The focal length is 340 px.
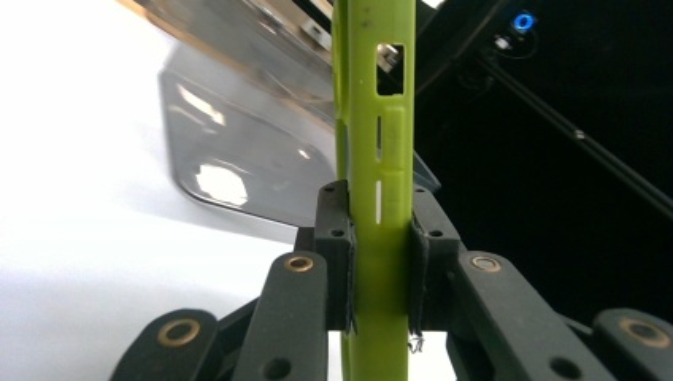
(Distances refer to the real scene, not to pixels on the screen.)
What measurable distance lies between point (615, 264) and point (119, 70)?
51.58 inches

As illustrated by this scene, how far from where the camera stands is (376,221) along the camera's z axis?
0.282ft

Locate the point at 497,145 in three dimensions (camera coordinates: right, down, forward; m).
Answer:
(0.650, -0.179, 1.381)

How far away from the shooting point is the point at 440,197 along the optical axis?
4.916 feet

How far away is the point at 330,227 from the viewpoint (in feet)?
0.272

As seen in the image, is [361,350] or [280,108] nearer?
[361,350]

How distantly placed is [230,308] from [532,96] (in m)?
1.385

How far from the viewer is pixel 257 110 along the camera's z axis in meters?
0.396

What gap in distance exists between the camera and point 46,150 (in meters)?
0.172

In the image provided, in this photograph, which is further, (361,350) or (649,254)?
(649,254)

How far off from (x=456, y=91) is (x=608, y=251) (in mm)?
852

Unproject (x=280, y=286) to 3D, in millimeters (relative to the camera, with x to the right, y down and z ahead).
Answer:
(-11, 18, 65)

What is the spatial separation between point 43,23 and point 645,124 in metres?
1.402

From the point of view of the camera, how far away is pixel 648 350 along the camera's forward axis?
53mm

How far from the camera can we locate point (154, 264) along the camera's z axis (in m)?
0.171

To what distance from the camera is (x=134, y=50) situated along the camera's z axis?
0.991 ft

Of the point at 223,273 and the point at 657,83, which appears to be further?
the point at 657,83
